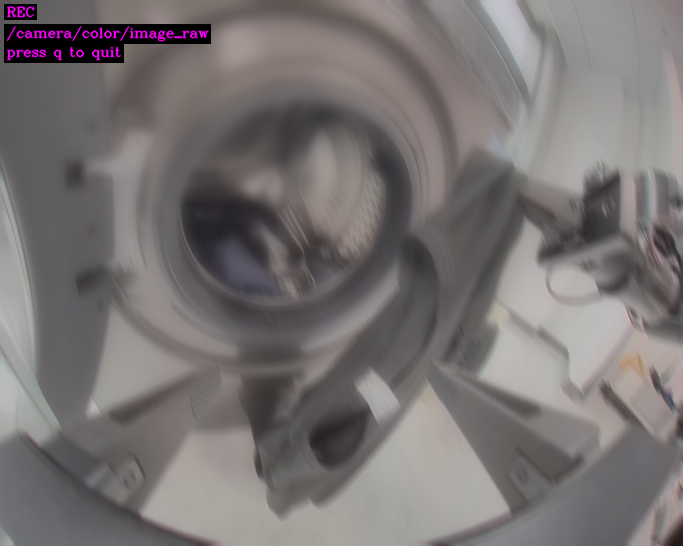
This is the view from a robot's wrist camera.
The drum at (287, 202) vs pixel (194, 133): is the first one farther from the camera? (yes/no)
Yes.
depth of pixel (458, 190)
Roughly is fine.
136 mm.
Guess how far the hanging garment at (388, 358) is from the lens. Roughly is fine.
153 mm.
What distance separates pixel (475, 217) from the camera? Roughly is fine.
127 mm.
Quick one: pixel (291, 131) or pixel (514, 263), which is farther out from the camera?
Pixel (514, 263).
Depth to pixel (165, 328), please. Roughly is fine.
216 mm.
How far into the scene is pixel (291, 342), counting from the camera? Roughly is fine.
312 mm.
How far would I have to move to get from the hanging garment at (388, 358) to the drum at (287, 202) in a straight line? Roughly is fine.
423 mm.
